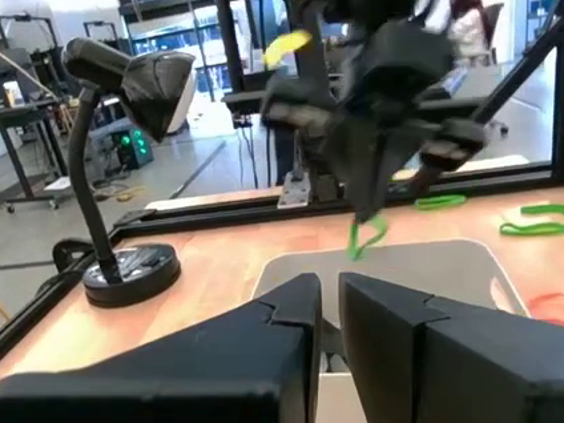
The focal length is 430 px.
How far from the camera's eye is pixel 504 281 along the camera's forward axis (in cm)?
32.5

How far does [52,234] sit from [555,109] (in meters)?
3.556

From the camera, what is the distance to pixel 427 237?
571 mm

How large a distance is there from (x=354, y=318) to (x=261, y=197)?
69.2cm

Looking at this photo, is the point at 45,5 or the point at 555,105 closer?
the point at 555,105

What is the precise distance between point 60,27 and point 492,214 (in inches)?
214.89

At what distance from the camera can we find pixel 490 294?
1.162 ft

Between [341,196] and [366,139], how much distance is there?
1.248ft

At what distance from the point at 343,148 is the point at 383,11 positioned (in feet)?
0.360

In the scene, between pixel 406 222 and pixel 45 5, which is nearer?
pixel 406 222

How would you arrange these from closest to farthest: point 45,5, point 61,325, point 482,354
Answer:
1. point 482,354
2. point 61,325
3. point 45,5

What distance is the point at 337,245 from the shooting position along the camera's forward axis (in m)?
0.595

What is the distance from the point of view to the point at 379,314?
0.249 feet

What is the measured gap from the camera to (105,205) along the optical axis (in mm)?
3506

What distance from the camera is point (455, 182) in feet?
2.271

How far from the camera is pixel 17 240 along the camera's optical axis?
11.278 feet

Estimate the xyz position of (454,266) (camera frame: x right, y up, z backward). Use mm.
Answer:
(157, -50, -389)

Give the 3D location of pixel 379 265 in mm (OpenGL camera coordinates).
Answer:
(92, -51, -403)

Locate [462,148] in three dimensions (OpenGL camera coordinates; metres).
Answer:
(0.150, 0.052, -0.356)

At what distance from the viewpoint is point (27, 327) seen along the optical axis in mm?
529

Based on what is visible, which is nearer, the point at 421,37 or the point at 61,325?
the point at 421,37

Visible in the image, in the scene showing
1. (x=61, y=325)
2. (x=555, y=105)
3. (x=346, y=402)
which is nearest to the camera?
(x=346, y=402)

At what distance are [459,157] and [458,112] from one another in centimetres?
74.7
